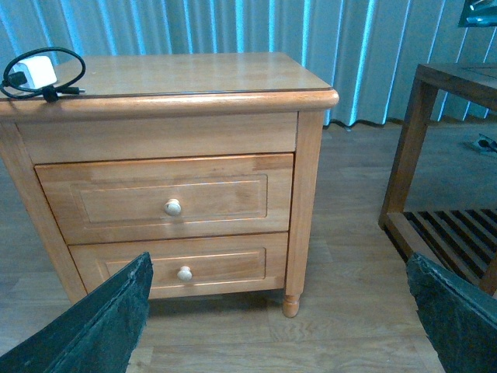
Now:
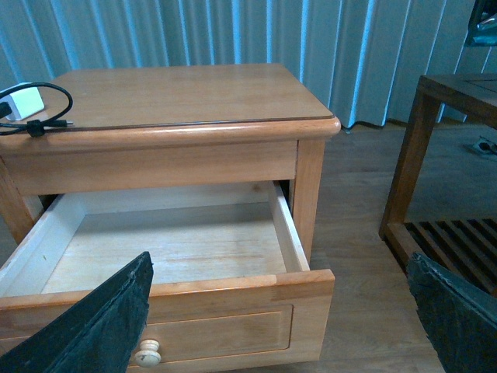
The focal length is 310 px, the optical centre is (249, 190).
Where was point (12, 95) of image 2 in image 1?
[27, 64]
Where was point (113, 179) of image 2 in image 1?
[121, 147]
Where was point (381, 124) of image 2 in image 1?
[382, 123]
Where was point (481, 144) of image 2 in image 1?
[480, 142]
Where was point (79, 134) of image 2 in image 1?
[90, 101]
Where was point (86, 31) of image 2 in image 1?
[93, 28]
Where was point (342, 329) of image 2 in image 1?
[342, 311]
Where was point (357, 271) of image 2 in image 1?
[357, 258]
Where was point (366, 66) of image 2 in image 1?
[367, 65]
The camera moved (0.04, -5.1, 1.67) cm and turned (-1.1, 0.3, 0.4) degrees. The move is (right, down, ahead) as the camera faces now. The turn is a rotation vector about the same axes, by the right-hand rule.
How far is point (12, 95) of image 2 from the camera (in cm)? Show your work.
Same point in image 1: (27, 64)
Lens distortion: small
Corrected for the turn = (27, 64) rotated by (1.1, -0.3, -0.4) degrees = (22, 58)
Parallax in y = 58 - 95 = -37 px
Pixels from centre = 58 - 190 = -132 px
Depth = (focal length × move down - pixels from centre × move ahead) / parallax = (310 × (-5.1) - (-132) × 1.67) / (-37) = (-1581 - (-220.44)) / (-37) = -1360.56 / (-37) = 36.8 cm
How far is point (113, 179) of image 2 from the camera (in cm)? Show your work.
Same point in image 1: (121, 147)
Lens distortion: small
Corrected for the turn = (121, 147) rotated by (1.1, -0.3, -0.4) degrees = (118, 142)
Parallax in y = 142 - 179 = -37 px
Pixels from centre = 142 - 190 = -48 px
Depth = (focal length × move down - pixels from centre × move ahead) / parallax = (310 × (-5.1) - (-48) × 1.67) / (-37) = (-1581 - (-80.16)) / (-37) = -1500.84 / (-37) = 40.6 cm
